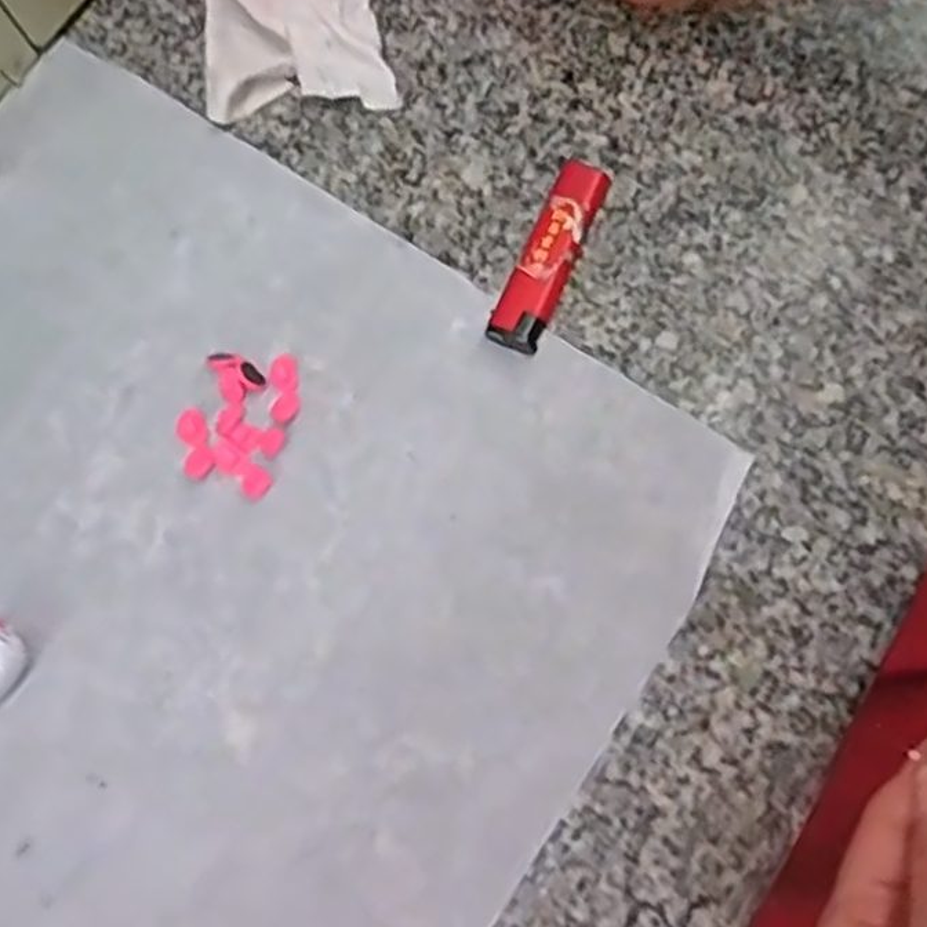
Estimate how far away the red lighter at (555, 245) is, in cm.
33.2
